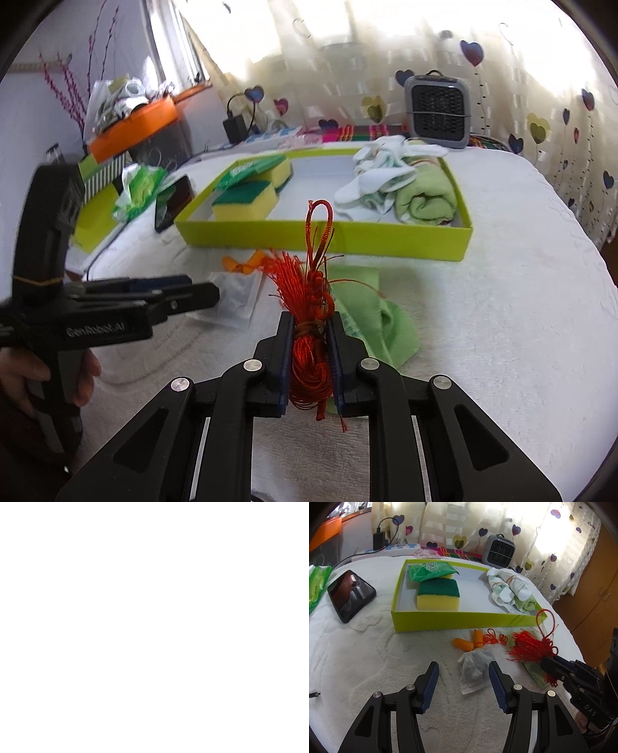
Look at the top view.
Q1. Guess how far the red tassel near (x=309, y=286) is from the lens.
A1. 11.8 centimetres.

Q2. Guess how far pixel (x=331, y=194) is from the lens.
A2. 25.4 centimetres.

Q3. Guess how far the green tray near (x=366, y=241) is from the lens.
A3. 17.1 centimetres.

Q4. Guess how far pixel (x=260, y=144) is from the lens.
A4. 46.6 centimetres.

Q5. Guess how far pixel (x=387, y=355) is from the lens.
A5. 11.8 centimetres.

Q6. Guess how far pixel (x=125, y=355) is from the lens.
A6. 15.7 centimetres.

